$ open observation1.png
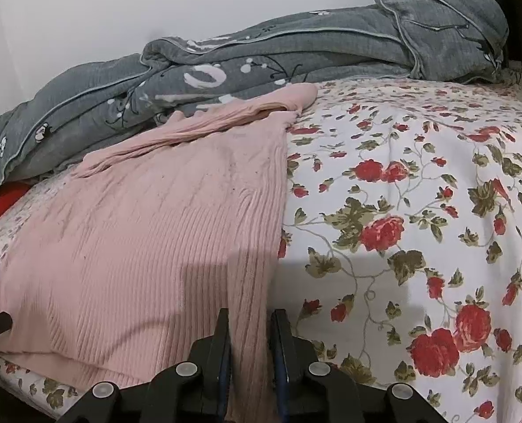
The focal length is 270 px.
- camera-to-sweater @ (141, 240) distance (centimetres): 15.4
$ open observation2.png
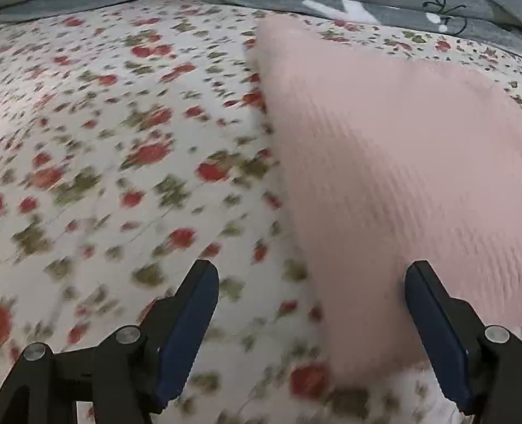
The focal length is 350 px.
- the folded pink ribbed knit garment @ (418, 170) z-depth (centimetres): 14.1
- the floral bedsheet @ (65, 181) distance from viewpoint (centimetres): 19.3
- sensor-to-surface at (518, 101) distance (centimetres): 30.7
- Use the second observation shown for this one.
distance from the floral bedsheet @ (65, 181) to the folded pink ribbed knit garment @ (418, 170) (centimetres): 20.1
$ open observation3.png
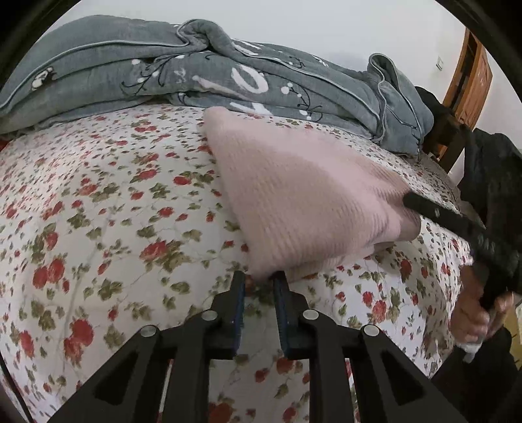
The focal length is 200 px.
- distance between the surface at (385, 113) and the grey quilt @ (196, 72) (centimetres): 57.6
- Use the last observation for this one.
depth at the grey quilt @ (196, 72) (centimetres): 31.5
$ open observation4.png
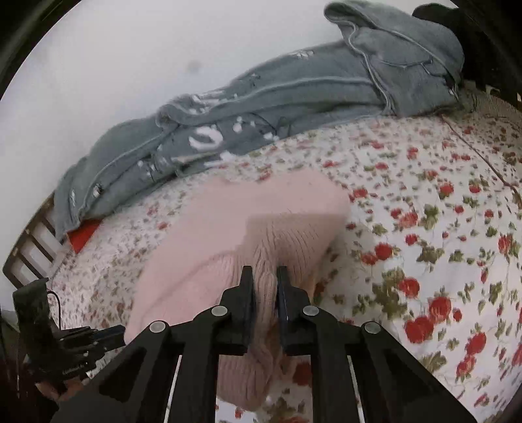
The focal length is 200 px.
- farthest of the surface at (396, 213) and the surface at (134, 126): surface at (134, 126)
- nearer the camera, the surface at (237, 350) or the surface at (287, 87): surface at (237, 350)
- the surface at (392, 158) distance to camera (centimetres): 25.0
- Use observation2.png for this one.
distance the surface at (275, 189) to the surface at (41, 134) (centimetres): 17.9
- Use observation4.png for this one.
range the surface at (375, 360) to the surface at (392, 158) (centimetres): 29.4
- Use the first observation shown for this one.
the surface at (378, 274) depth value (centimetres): 10.8
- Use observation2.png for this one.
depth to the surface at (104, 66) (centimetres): 28.3
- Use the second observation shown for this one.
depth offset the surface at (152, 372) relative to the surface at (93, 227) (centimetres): -10.4
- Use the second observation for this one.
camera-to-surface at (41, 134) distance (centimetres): 21.5
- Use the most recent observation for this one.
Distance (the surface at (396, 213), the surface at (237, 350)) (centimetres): 19.1
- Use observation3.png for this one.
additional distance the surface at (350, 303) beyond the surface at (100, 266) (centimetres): 3.0
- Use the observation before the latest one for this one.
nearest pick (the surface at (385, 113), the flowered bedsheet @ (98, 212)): flowered bedsheet @ (98, 212)
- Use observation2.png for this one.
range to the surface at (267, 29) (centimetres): 26.1
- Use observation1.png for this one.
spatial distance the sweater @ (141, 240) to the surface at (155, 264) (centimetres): 2.6
